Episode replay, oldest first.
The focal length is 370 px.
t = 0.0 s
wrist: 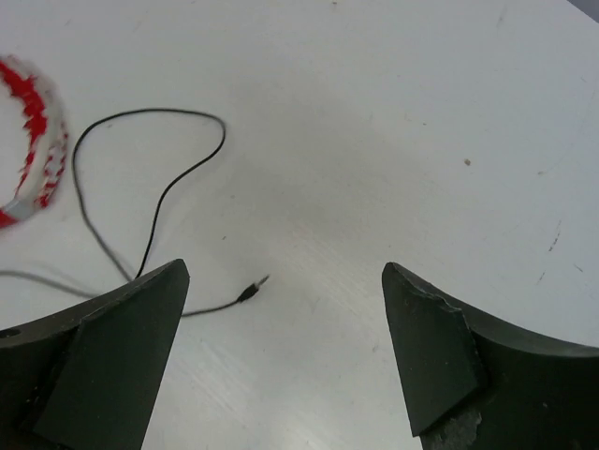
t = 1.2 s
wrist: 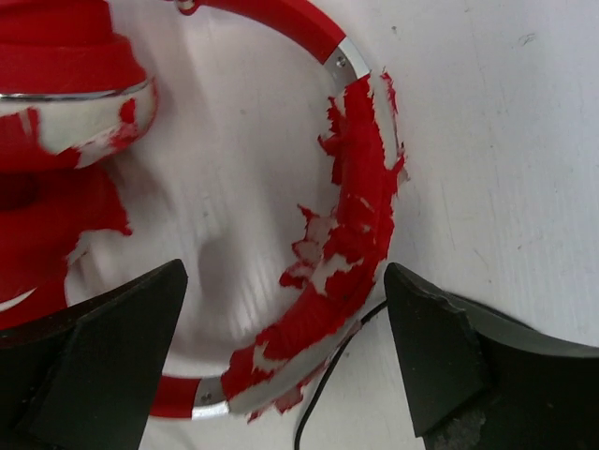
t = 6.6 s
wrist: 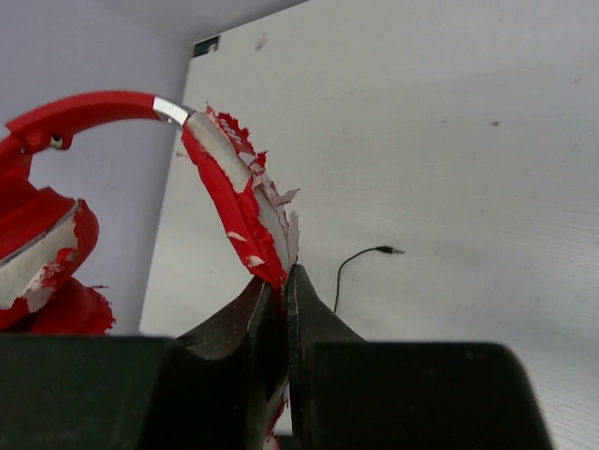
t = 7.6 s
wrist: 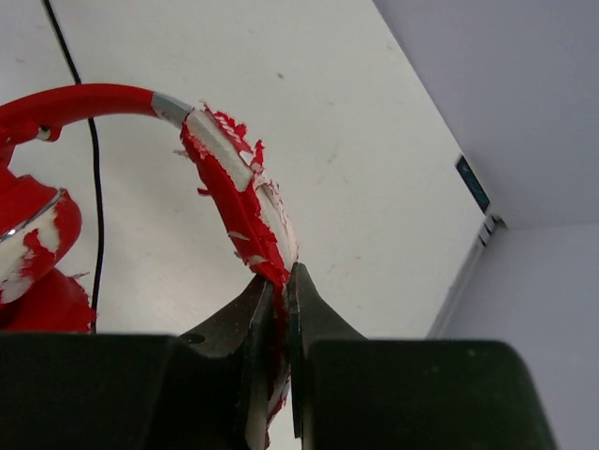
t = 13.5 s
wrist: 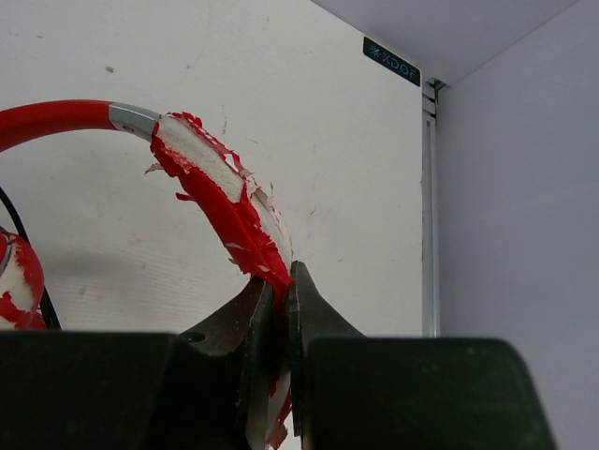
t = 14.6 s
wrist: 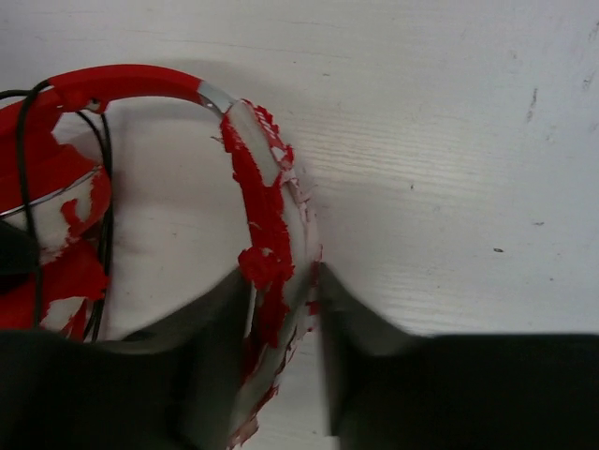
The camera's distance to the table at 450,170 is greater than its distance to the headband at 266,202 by 4.9 centimeters.
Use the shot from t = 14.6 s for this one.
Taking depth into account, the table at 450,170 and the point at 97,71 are 15.8 centimeters apart.
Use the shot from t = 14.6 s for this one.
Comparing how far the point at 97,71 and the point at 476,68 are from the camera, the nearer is the point at 97,71.
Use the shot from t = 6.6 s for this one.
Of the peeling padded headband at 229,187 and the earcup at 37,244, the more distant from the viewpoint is the earcup.
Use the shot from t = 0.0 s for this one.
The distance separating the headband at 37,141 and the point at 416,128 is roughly 34.9 centimeters.
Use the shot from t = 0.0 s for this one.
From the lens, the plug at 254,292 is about 32.0 centimeters away.
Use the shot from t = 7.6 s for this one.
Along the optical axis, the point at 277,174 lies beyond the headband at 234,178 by 28.1 centimeters.
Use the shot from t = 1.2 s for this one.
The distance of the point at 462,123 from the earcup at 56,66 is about 14.0 centimeters.
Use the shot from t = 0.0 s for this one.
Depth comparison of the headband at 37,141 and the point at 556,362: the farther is the headband at 37,141.
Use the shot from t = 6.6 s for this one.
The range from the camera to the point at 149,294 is 87.2 centimeters.
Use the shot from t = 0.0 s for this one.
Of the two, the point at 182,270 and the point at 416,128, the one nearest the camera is the point at 182,270.
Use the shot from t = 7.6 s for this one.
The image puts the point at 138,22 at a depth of 33.1 centimeters.
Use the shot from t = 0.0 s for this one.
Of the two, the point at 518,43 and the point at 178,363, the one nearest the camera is the point at 178,363.
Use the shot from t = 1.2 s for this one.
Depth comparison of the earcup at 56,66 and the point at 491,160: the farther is the point at 491,160.
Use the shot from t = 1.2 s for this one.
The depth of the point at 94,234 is 16.1 centimeters.
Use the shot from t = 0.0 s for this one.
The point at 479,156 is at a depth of 34.9 centimeters.
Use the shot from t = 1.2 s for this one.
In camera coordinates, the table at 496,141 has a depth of 14.3 centimeters.
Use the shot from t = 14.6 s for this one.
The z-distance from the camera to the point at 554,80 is 16.4 centimeters.
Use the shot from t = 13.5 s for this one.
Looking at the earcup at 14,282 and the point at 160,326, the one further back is the point at 160,326.
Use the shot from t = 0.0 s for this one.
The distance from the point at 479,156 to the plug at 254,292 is 24.8 centimeters.
